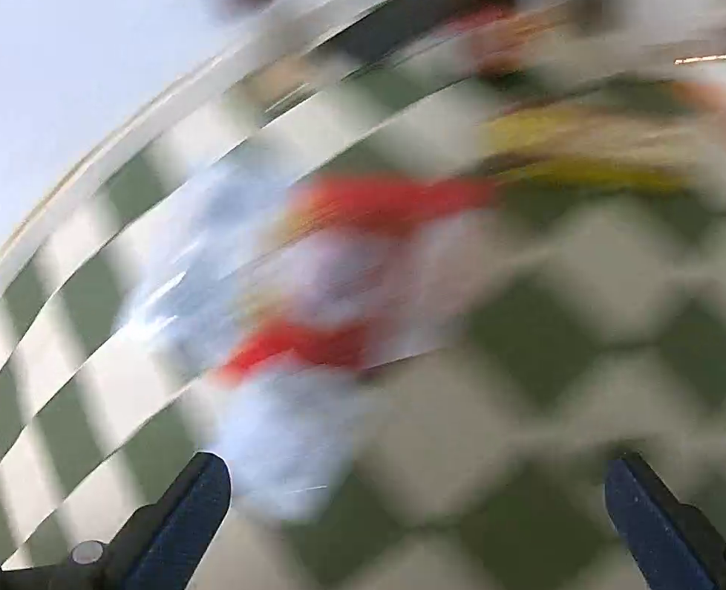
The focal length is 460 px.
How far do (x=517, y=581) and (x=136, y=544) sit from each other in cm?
23.3

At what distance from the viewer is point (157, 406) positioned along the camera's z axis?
30.7 cm

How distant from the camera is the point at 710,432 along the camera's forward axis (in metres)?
0.226

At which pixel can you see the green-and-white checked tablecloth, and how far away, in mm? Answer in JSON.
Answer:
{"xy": [485, 523], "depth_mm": 241}

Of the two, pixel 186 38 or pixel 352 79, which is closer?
pixel 186 38

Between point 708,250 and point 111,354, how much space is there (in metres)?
0.494

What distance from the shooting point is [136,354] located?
0.331 metres

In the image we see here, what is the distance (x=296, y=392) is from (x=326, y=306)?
6.5 centimetres

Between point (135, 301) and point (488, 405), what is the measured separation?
0.293 m

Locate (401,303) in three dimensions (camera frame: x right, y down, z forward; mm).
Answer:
(27, 6, 317)

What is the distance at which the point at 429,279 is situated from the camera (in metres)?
0.323

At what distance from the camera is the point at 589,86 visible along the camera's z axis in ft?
1.224

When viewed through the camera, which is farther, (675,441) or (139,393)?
(139,393)

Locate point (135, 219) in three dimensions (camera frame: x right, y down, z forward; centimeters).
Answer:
(-22.0, -7.4, 39.4)

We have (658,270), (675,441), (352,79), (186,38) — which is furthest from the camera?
(352,79)

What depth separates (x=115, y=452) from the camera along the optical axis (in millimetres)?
294

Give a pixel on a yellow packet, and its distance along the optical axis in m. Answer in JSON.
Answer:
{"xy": [583, 152], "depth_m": 0.341}

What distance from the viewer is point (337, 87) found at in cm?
42.9

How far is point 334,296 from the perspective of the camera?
1.073ft
